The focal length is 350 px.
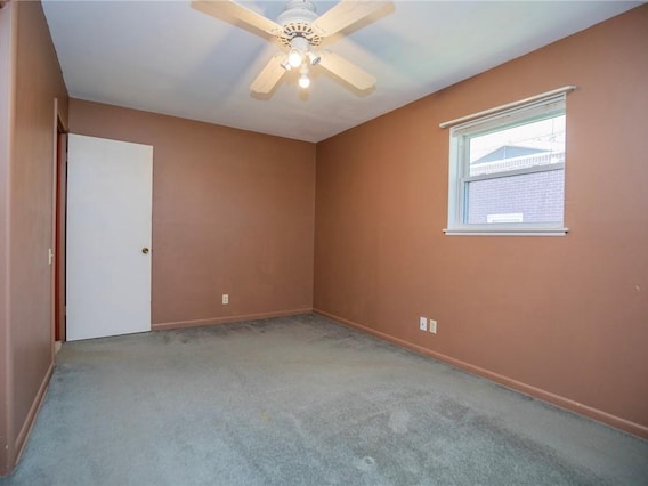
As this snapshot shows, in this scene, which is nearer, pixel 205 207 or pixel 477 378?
pixel 477 378

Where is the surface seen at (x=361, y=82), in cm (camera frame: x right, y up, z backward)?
(24, 103, -227)

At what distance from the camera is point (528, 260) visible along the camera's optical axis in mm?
2572

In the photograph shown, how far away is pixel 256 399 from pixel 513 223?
7.51 ft

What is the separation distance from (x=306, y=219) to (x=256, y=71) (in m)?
2.37

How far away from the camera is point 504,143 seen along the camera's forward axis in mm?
2838

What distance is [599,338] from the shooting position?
2220 millimetres

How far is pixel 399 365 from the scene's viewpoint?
9.94 ft

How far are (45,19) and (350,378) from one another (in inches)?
126

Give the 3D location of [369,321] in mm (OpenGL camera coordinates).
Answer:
(505, -884, -3998)

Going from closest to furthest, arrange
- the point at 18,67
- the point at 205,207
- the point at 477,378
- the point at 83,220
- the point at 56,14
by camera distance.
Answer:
1. the point at 18,67
2. the point at 56,14
3. the point at 477,378
4. the point at 83,220
5. the point at 205,207

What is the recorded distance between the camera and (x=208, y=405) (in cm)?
222

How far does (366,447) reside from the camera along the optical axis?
1832 mm

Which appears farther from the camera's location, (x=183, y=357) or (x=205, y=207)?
(x=205, y=207)

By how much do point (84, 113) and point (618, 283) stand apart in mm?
4662

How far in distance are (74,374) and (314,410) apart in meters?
1.88

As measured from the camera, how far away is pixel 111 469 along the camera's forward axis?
159 centimetres

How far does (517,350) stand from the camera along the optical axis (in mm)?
2617

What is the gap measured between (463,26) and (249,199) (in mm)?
3002

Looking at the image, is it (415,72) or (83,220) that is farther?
(83,220)

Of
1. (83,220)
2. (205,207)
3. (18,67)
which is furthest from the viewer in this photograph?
(205,207)

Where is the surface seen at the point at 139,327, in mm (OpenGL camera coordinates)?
(-2009, -925, -3765)

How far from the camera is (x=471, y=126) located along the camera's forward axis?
2.98m
